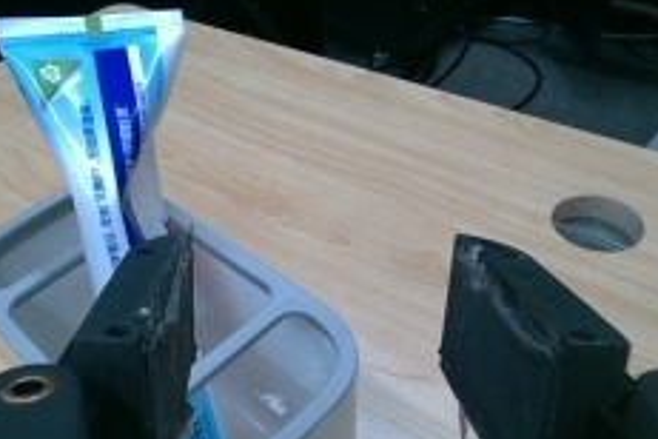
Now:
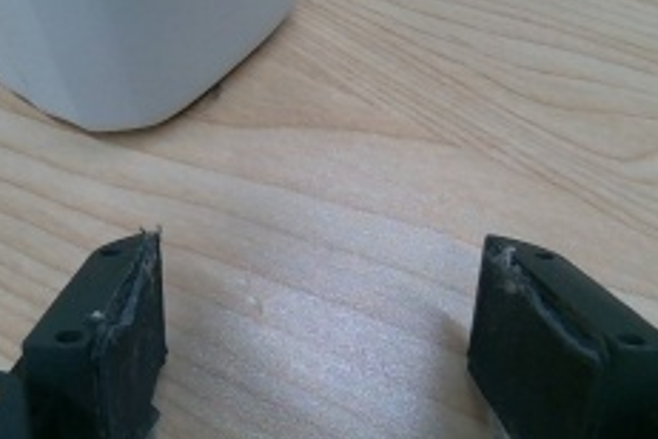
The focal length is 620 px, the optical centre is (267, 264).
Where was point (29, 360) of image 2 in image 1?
on the gripper
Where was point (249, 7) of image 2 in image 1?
out of view
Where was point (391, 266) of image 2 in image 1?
out of view
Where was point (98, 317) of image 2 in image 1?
on the gripper
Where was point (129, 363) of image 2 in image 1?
on the gripper
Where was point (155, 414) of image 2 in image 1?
on the gripper
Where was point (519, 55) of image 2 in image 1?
out of view
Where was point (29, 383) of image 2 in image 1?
on the gripper
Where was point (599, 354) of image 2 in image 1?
on the gripper
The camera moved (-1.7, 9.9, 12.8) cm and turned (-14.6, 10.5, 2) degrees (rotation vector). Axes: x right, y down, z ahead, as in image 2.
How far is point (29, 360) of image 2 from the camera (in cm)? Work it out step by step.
Match in image 1: it moves with the camera, so can't triangulate
Depth ≈ 6.8 cm
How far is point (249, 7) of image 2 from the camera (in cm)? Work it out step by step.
Match in image 1: out of view, so can't triangulate
Depth ≈ 12.7 cm
